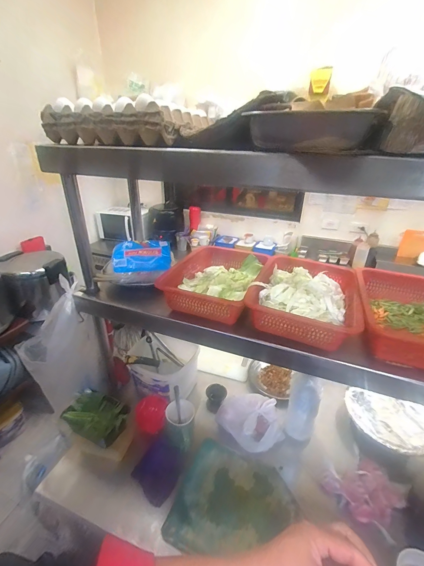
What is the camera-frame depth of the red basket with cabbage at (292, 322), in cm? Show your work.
Edges: (244, 303), (361, 303)
Physical span parallel to the image plane ≈ 27.1 cm
Span in the image = 361 - 244 = 117 px
Focal length ≈ 270 px
Depth = focal length · physical span / span in the image = 270 · 27.1 / 117 = 62.5 cm
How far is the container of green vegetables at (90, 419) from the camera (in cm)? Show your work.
Edges: (69, 405), (121, 433)
Physical span parallel to the image plane ≈ 17.6 cm
Span in the image = √((121 - 69)² + (433 - 405)²) = 59 px
Depth = focal length · physical span / span in the image = 270 · 17.6 / 59 = 80.5 cm
